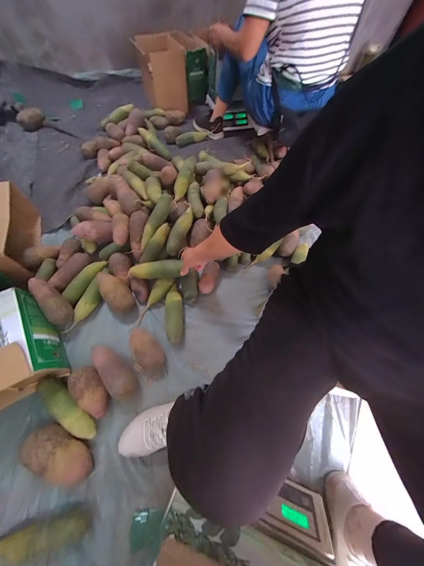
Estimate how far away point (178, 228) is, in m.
0.708
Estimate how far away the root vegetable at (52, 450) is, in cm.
48.3
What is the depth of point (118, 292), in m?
0.643
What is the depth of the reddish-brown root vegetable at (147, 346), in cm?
60.4
